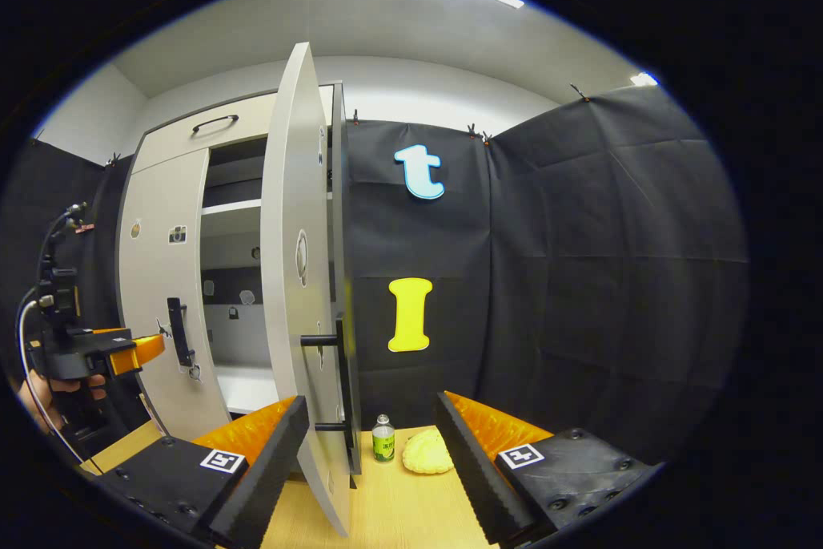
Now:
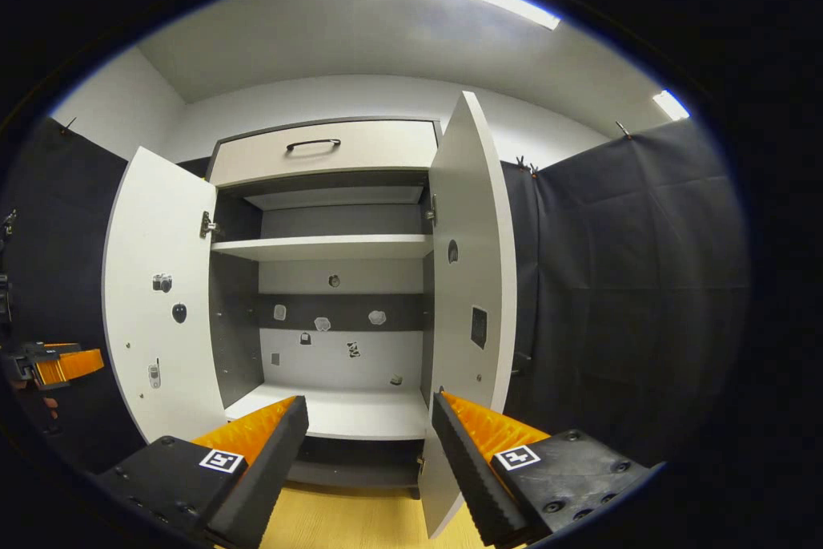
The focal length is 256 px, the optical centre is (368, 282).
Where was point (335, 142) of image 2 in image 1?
[233, 117]
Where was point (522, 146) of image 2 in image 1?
[473, 115]
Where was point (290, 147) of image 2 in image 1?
[196, 128]
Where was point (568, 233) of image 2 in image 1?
[522, 199]
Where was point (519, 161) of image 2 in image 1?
[470, 129]
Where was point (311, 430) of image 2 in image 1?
[225, 403]
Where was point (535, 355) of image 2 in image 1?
[491, 330]
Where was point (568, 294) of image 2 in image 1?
[522, 263]
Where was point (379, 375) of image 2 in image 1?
hidden
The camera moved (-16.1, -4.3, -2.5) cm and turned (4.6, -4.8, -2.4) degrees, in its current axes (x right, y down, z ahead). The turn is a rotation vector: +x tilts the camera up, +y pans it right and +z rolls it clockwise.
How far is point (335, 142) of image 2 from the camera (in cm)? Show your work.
Match in image 1: (233, 117)
Lens distortion: too large to triangulate
Depth ≈ 43.8 cm
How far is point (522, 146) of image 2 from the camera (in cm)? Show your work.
Match in image 1: (473, 115)
Lens distortion: too large to triangulate
Depth ≈ 103.0 cm
